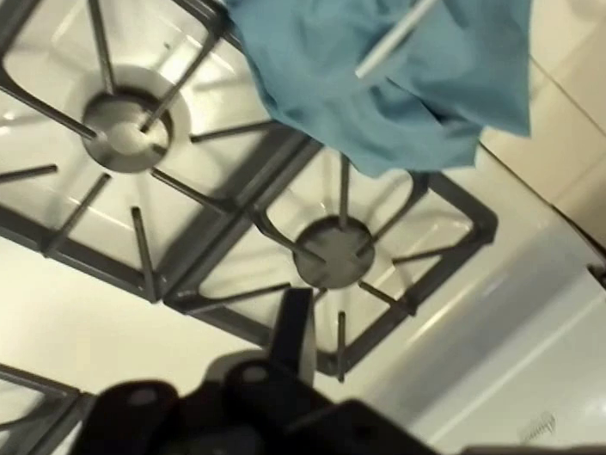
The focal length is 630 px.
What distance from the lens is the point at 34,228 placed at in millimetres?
562

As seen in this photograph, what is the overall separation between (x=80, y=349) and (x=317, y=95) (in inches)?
14.63

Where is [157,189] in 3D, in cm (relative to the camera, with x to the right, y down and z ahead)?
(-12.6, -3.3, 56.8)

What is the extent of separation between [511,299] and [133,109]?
0.416 meters

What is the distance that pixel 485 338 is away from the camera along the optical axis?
646mm

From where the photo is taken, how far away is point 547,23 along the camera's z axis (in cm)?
50.8

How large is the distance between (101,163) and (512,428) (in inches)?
16.55

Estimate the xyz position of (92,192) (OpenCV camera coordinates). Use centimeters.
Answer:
(-16.5, -2.8, 52.0)

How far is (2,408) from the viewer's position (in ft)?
2.254

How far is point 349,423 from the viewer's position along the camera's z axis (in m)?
0.093

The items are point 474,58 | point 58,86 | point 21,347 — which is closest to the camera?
point 474,58

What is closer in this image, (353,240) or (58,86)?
(58,86)

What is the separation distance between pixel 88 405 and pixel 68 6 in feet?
1.366

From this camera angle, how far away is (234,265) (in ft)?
2.032

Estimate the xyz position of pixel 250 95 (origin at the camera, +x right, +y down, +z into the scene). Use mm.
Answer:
(-43, -113, 543)

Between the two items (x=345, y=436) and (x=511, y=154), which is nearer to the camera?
(x=345, y=436)

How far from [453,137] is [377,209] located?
0.489 feet

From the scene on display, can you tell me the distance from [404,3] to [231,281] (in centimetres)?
33.1

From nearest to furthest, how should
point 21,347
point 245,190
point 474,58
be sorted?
point 474,58 < point 245,190 < point 21,347

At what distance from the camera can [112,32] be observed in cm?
49.3

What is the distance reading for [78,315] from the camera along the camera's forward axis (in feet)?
2.042

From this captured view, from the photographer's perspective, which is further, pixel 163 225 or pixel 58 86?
pixel 163 225

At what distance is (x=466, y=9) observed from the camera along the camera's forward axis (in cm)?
42.8
